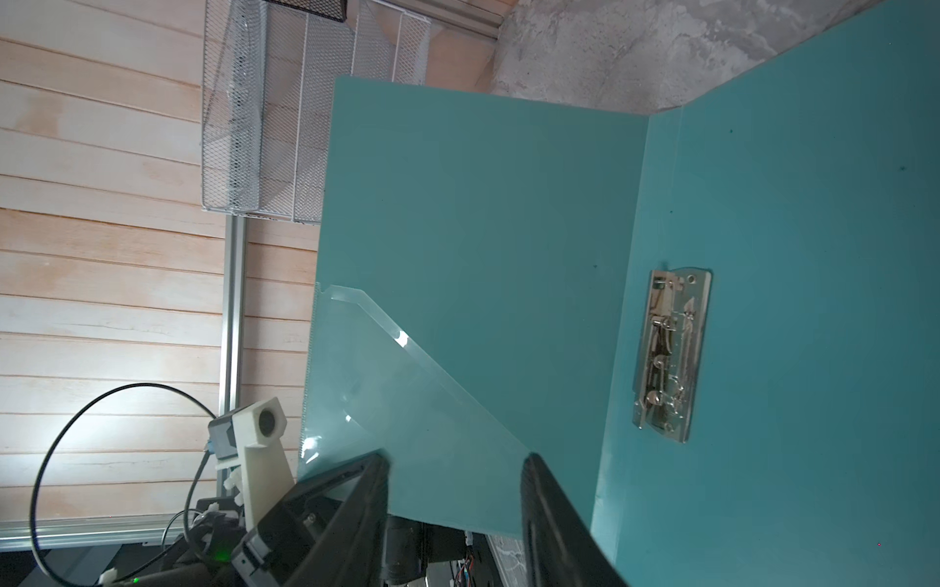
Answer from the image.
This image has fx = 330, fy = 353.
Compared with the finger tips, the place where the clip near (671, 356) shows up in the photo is higher.
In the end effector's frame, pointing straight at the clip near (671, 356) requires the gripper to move down.
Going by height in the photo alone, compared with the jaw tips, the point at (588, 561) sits lower.
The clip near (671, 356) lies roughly 0.182 metres from the fingertips.
